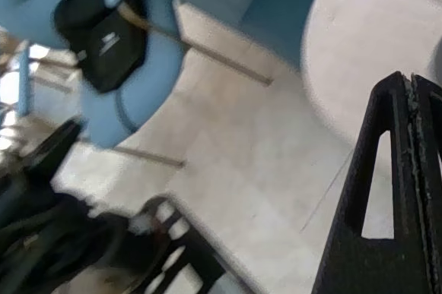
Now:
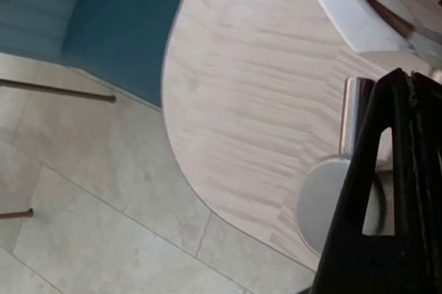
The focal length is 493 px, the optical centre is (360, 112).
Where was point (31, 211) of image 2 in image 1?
[183, 163]
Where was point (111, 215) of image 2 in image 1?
[242, 180]
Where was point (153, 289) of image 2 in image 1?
[259, 252]
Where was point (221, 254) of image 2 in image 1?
[323, 236]
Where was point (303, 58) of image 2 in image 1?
[423, 1]
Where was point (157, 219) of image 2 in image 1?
[278, 191]
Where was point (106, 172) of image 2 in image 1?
[248, 142]
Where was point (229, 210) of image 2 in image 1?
[335, 118]
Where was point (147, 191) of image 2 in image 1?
[276, 165]
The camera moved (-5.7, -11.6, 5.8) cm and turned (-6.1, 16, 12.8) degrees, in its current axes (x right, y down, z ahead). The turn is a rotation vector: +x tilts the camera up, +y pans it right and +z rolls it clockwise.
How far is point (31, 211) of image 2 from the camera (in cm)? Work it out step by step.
Same point in image 1: (183, 163)
Lens distortion: small
Corrected for the turn = (183, 163) rotated by (6.1, -16, -12.8) degrees = (22, 174)
Shift in y = 174 - 211 = -37 px
Pixels from centre = 174 - 112 = 62 px
Depth = (focal length * move down - pixels from centre * move ahead) / shift = (493 * (-11.6) - 62 * 5.8) / (-37) = (-5718.8 - 359.6) / (-37) = -6078.4 / (-37) = 164.3 cm
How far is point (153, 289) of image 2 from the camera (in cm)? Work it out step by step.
Same point in image 1: (259, 252)
Lens distortion: small
Corrected for the turn = (259, 252) rotated by (6.1, -16, -12.8) degrees = (141, 243)
Shift in y = 243 - 289 = -46 px
Pixels from centre = 243 - 112 = 131 px
Depth = (focal length * move down - pixels from centre * move ahead) / shift = (493 * (-11.6) - 131 * 5.8) / (-46) = (-5718.8 - 759.8) / (-46) = -6478.6 / (-46) = 140.8 cm
